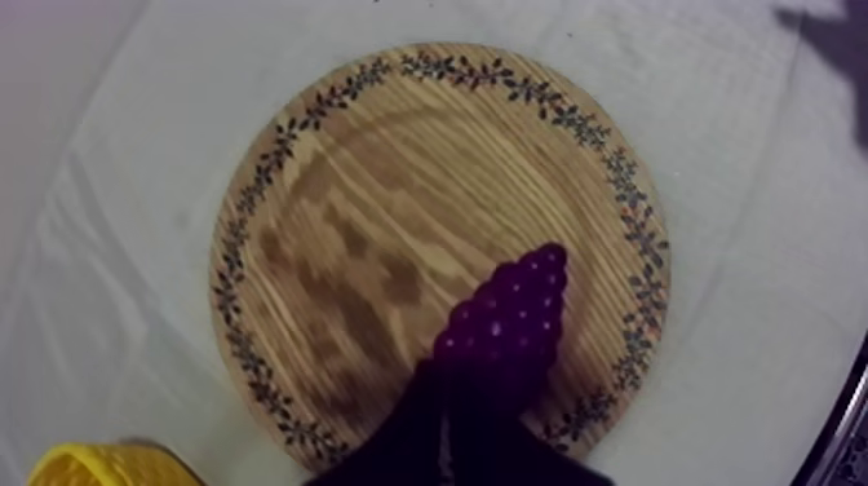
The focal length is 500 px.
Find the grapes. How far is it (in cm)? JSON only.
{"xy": [506, 317], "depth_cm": 32.0}
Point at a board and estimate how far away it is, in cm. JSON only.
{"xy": [363, 207], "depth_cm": 35.7}
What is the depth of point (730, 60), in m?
0.31
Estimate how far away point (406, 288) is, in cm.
34.3
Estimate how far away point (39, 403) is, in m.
0.41
